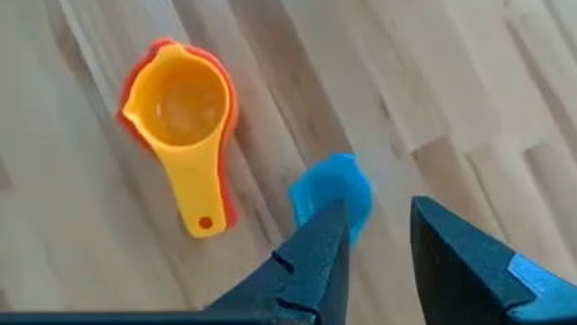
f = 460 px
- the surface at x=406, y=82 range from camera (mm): 398
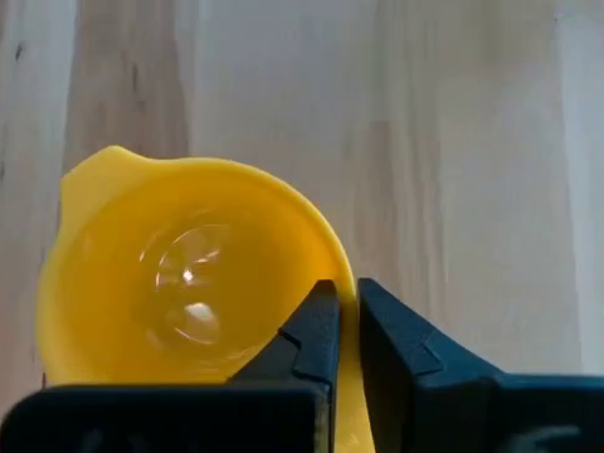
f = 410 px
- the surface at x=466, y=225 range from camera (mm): 140
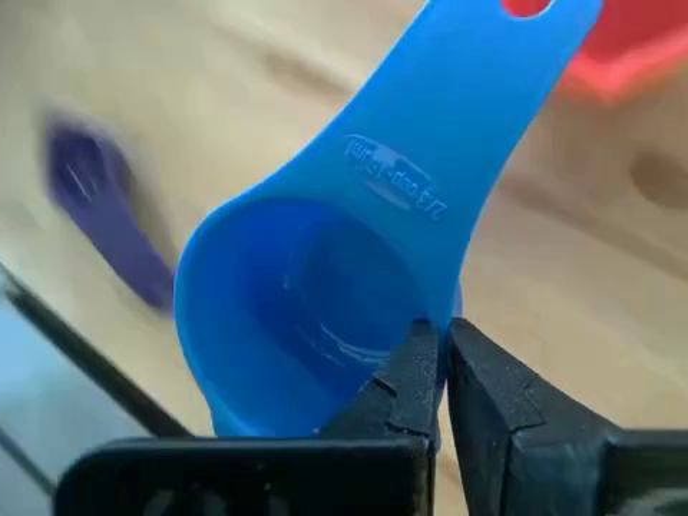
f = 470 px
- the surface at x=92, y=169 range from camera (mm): 290
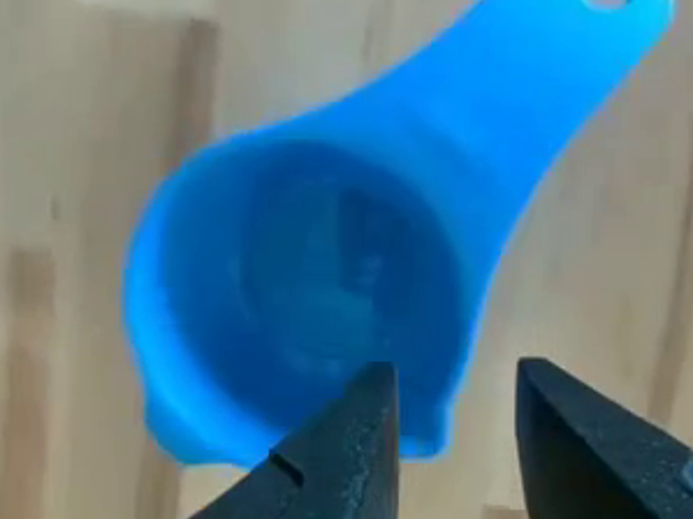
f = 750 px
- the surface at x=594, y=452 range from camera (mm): 74
